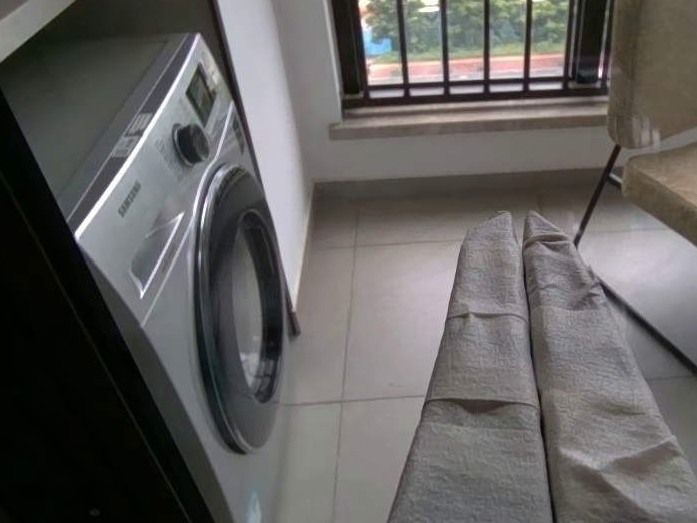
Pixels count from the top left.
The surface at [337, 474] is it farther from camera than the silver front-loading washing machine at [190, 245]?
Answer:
Yes
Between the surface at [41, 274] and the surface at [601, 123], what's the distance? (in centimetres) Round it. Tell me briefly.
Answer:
The surface at [41, 274] and the surface at [601, 123] are 183 centimetres apart.
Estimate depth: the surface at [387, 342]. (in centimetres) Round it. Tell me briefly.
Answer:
Relative to the camera, the surface at [387, 342] sits at a depth of 166 centimetres.
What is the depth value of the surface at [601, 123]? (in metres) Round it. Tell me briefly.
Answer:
Along the camera's viewing axis, the surface at [601, 123] is 1.94 metres out.
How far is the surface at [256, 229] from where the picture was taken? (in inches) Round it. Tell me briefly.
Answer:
Relative to the camera, the surface at [256, 229] sits at a depth of 49 inches.
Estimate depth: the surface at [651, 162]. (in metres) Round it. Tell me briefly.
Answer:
The surface at [651, 162] sits 1.50 metres from the camera.
